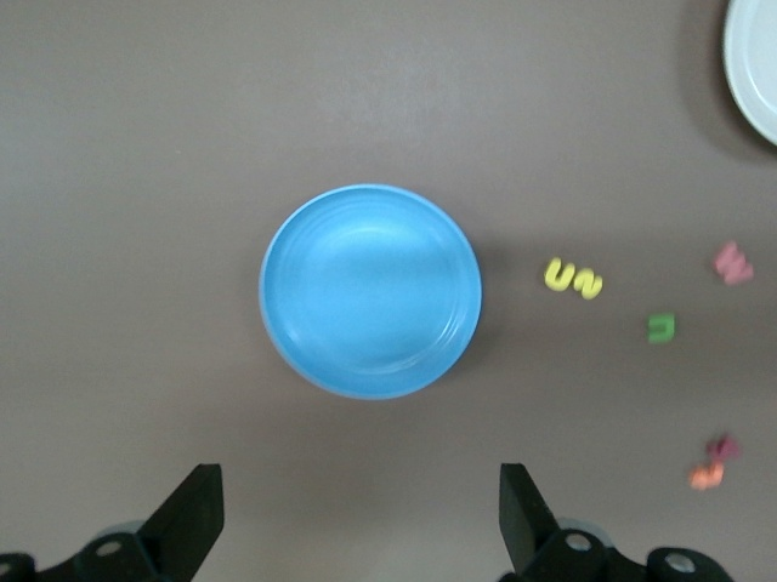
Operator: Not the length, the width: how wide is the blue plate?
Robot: 196 millimetres
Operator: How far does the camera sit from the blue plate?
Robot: 432 millimetres
